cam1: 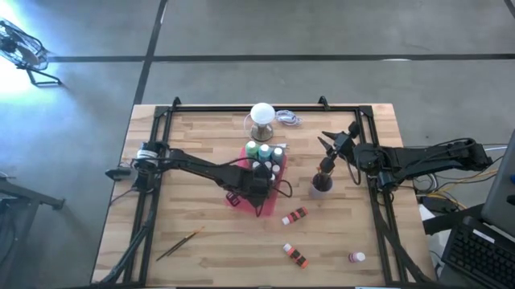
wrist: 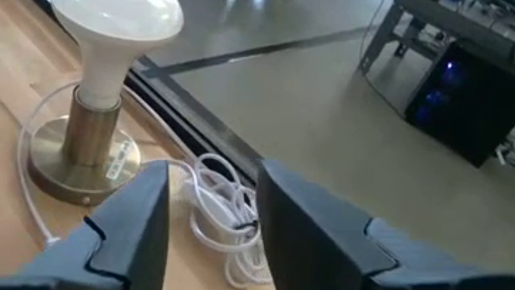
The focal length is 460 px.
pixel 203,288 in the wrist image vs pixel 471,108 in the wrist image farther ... pixel 471,108 in the wrist image
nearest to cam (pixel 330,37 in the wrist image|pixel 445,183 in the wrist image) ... pixel 445,183 in the wrist image
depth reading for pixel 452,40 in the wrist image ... 2.56 m
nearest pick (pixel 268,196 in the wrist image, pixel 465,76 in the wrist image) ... pixel 268,196 in the wrist image
